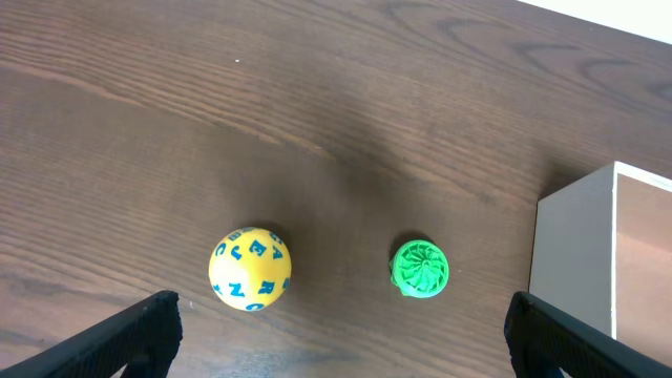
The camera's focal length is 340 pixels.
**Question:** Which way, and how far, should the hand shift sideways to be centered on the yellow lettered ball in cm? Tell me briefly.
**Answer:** About 6.5 cm left, I think.

